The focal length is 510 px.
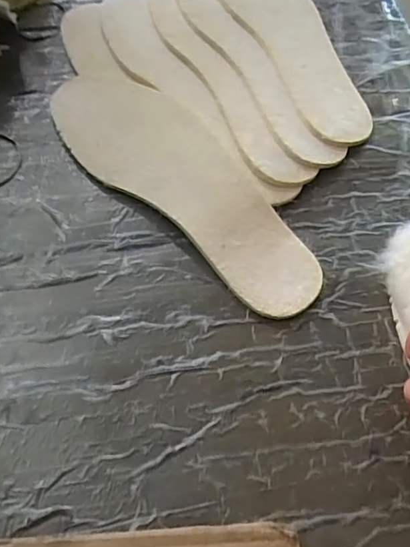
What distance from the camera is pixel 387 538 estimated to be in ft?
0.986

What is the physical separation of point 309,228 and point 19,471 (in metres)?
0.263

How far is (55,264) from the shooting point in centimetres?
37.0

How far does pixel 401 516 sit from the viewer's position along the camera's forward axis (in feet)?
1.005

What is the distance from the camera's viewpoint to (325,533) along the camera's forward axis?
0.987ft

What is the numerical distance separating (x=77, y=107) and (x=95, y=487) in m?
0.299

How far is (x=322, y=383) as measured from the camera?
0.341 metres

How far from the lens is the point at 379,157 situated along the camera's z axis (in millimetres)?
428

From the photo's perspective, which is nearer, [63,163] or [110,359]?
[110,359]

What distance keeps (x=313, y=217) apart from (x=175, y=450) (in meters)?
0.204

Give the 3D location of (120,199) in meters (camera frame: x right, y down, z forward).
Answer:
(-0.067, -0.058, 0.398)

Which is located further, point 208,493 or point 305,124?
point 305,124

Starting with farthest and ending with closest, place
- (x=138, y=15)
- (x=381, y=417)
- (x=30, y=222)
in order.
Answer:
(x=138, y=15), (x=30, y=222), (x=381, y=417)

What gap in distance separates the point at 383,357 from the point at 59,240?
0.815 ft

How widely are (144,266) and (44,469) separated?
14.9 cm

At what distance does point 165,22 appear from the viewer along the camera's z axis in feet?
1.519

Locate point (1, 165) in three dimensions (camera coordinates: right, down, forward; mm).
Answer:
(-166, -87, 407)

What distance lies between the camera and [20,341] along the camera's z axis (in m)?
0.342

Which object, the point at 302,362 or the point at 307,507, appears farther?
the point at 302,362

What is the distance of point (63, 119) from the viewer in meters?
0.422

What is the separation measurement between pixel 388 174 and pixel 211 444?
0.262m

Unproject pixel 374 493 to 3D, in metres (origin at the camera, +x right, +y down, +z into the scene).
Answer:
(0.102, 0.133, 0.312)

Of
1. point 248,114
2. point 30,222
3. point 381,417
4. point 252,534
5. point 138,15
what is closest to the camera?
point 252,534
